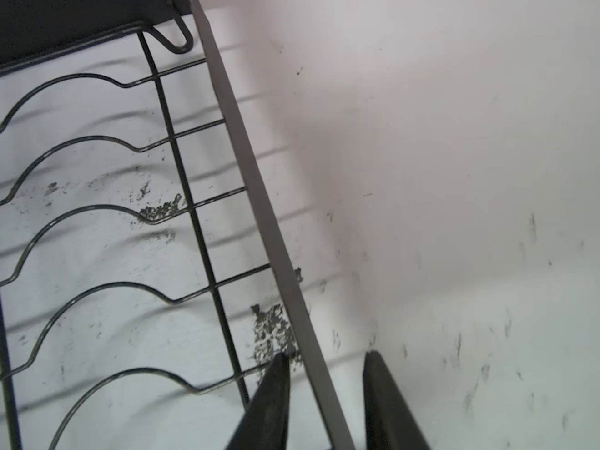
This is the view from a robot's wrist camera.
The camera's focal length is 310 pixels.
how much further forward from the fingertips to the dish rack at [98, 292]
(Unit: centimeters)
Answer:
5.4 cm
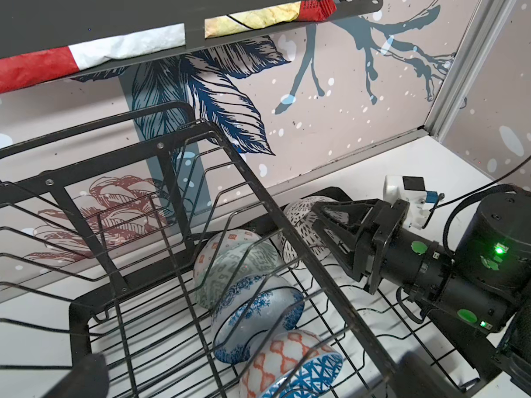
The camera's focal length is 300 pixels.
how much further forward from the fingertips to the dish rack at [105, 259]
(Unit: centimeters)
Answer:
21.2 cm
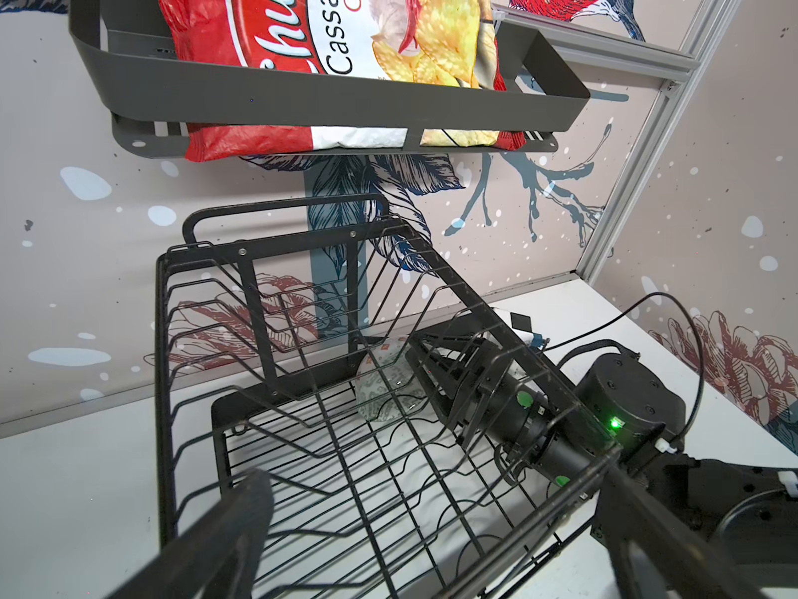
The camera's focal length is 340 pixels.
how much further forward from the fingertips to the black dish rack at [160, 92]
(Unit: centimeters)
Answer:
15.3 cm
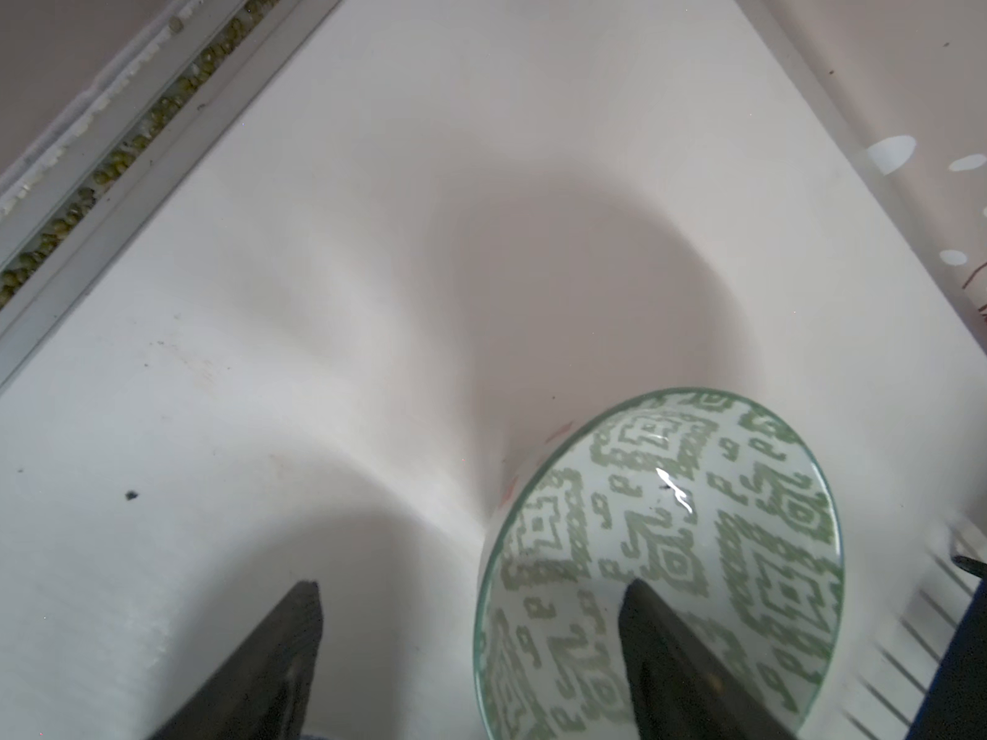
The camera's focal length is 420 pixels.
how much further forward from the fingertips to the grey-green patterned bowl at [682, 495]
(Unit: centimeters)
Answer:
6.1 cm
